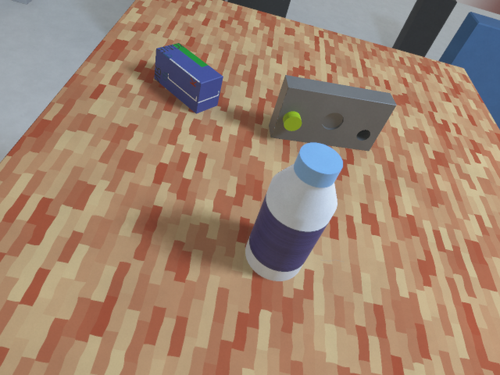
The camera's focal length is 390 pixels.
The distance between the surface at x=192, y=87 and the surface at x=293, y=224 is 23 centimetres.
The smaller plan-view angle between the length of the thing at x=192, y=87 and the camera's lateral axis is 44°.
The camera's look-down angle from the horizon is 45°.
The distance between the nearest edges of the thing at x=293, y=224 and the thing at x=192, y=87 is 17 centimetres.
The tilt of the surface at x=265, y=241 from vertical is 0°.
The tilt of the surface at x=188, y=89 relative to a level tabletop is 90°.
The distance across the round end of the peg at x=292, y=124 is 2 centimetres.
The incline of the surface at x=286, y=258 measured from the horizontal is 90°.
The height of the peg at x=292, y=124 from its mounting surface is 1 centimetre.
